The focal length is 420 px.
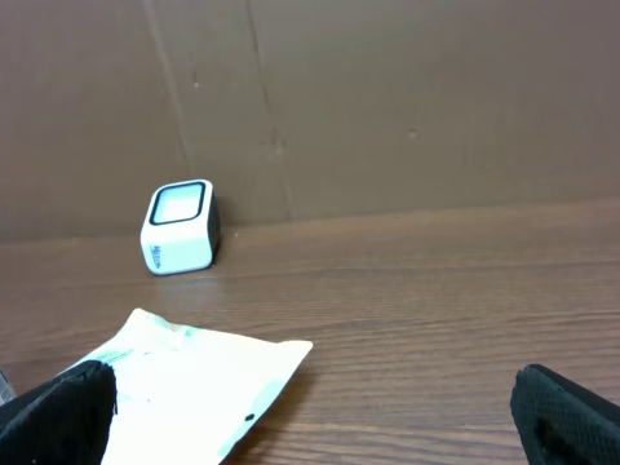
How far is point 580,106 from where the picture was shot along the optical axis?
0.528 meters

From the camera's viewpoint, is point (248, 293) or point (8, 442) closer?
point (8, 442)

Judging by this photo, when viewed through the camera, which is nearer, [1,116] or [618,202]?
[618,202]

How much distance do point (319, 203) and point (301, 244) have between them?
92 millimetres

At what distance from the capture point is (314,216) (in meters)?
0.659

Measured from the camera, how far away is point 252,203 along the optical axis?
667mm

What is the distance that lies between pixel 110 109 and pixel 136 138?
5.6cm

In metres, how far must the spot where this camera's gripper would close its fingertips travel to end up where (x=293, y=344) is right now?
0.255

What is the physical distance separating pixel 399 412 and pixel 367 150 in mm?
385

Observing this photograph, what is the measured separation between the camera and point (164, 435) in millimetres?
302

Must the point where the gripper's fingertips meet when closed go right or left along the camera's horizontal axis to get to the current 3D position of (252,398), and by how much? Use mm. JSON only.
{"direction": "left", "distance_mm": 42}

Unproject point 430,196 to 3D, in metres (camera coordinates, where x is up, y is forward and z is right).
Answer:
(0.052, 0.613, 0.178)

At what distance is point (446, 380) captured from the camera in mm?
328

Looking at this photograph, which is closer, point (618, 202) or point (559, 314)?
point (559, 314)

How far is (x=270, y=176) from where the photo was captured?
642mm

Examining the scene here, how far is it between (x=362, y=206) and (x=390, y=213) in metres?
0.044

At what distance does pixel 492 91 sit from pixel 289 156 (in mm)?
290

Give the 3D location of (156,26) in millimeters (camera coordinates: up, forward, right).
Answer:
(283, 574, -210)

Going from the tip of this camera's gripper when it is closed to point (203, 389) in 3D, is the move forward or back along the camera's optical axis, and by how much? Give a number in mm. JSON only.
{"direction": "forward", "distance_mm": 235}

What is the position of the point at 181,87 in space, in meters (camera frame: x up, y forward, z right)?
(0.210, 0.605, -0.185)

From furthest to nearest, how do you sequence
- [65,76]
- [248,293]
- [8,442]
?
1. [65,76]
2. [248,293]
3. [8,442]

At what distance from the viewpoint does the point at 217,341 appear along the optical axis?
37.3 cm

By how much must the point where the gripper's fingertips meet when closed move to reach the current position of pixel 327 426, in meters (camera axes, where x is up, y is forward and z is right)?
(-0.109, 0.213, 0.012)

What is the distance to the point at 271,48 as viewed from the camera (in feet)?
1.841

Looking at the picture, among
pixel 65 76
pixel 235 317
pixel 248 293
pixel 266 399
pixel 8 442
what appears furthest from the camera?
pixel 65 76

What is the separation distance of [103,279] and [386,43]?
0.497m

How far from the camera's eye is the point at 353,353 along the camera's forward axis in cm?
37.4
